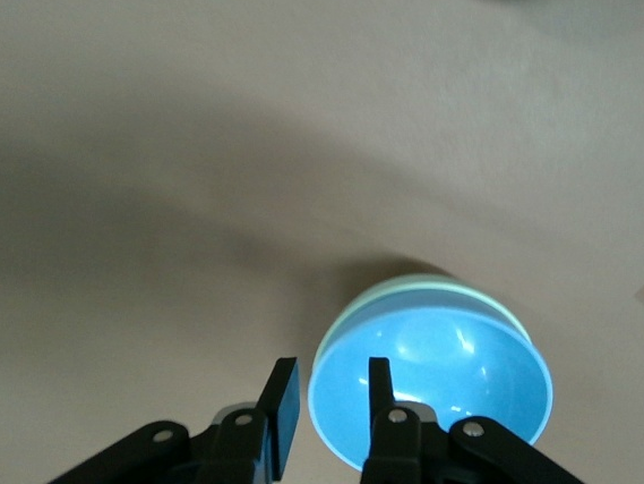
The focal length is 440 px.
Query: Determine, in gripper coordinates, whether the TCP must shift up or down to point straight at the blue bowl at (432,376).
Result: It's down.
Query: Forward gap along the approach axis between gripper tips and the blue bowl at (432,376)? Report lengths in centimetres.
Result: 13.0 centimetres more.
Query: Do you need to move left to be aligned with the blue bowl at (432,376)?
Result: no
